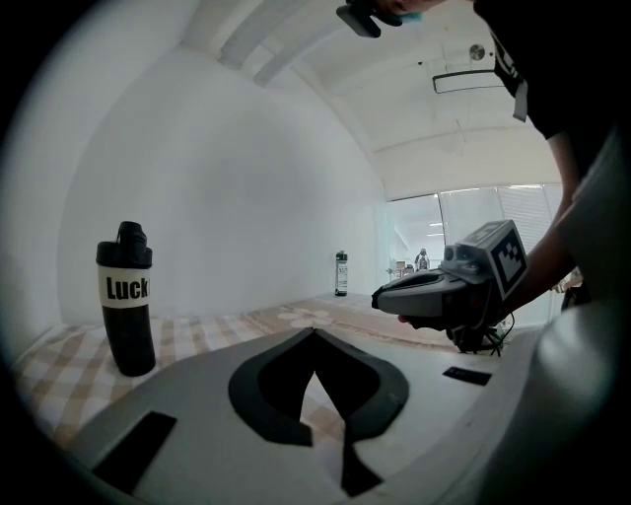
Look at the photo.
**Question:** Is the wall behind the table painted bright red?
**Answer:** No, the wall is white.

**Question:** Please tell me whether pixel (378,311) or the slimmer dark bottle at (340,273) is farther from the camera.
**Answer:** the slimmer dark bottle at (340,273)

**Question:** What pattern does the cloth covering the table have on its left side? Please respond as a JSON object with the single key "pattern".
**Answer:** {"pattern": "checkered"}

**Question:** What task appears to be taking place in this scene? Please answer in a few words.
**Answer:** Operating hand-held grippers at a table

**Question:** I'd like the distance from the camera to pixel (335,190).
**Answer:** 102.3cm

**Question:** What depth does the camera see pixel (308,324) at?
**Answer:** 40.4cm

